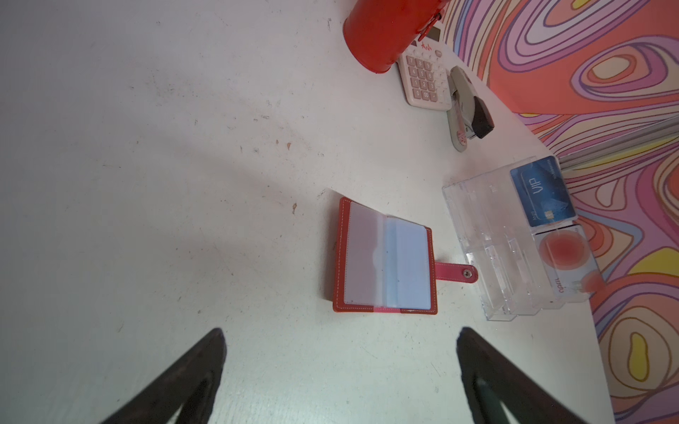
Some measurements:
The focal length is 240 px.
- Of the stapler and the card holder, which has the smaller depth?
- The card holder.
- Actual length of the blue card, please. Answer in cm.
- Approximately 8.9 centimeters.
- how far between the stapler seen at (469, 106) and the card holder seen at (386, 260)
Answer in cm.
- Approximately 31.8 centimeters.
